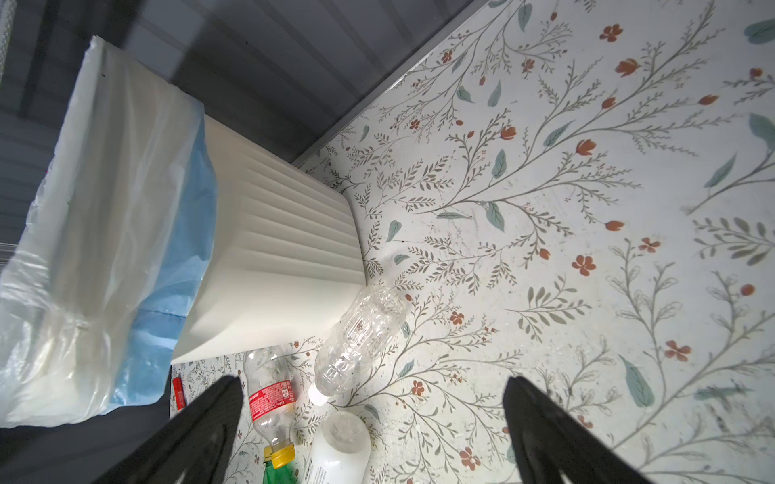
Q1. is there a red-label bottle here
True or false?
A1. True.

